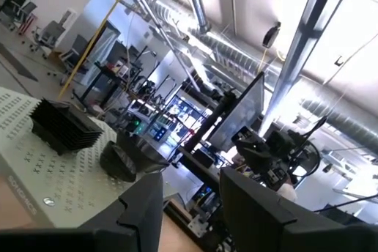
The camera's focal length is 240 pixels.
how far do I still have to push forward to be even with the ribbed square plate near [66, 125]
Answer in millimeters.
roughly 143 mm
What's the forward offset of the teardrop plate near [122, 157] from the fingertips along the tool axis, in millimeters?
roughly 207 mm
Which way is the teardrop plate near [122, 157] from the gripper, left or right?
left
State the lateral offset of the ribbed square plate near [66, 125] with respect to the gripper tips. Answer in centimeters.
left: 11.8 cm
